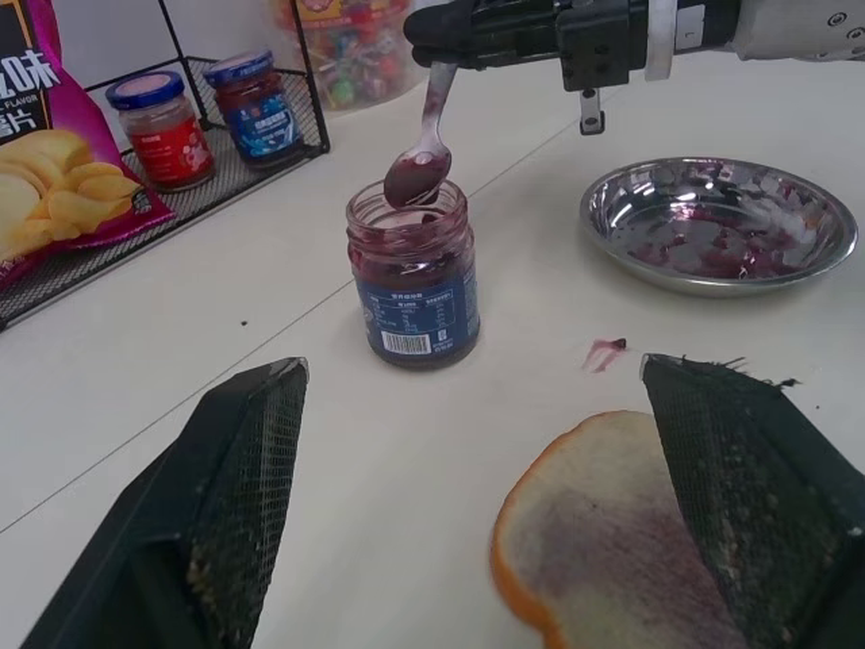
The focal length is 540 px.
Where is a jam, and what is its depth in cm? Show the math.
Location: (250, 98)
Opposite edges: (226, 121), (285, 99)
Span in the image = sqrt((285 - 226)^2 + (121 - 99)^2) = 63 px
Real span: about 5.2 cm
Depth = focal length * real span / span in the image = 540 * 5.2 / 63 = 44.6 cm
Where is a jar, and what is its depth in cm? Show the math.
Location: (410, 253)
Opposite edges: (356, 278), (473, 271)
Span in the image = sqrt((473 - 356)^2 + (278 - 271)^2) = 117 px
Real span: about 5.3 cm
Depth = focal length * real span / span in the image = 540 * 5.3 / 117 = 24.5 cm
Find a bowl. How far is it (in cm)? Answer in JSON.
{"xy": [698, 226], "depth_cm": 32.7}
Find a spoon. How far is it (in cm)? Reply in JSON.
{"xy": [415, 175], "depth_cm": 23.0}
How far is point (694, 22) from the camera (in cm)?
21.1
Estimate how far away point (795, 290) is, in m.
0.28
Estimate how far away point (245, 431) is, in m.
0.07
